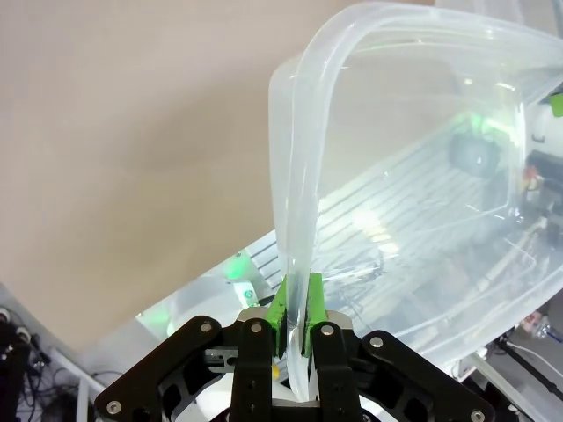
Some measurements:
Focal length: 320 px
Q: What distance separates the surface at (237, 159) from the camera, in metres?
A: 0.349 m
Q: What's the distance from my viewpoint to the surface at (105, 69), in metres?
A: 0.261 m
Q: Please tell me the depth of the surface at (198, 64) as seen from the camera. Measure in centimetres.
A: 29.4 cm
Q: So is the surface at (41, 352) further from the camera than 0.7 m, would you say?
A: Yep
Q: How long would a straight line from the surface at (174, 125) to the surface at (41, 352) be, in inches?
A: 65.0 in
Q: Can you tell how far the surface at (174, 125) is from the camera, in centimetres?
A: 31.0 cm
